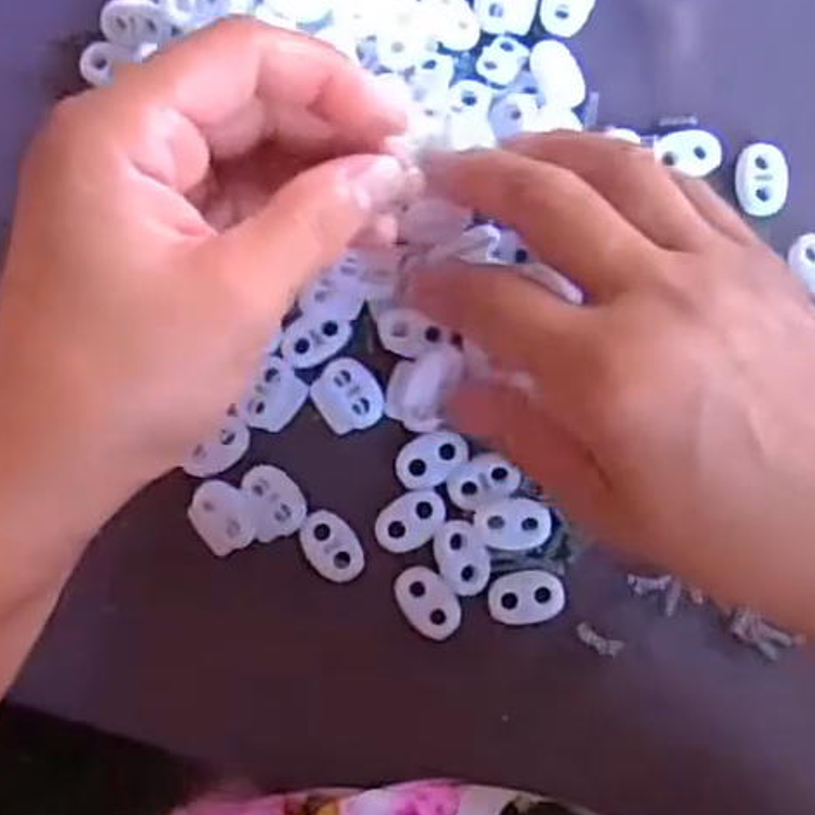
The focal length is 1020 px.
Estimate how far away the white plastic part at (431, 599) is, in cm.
30.5
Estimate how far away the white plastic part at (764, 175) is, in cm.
32.0
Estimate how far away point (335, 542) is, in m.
0.305
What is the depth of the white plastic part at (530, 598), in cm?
30.6
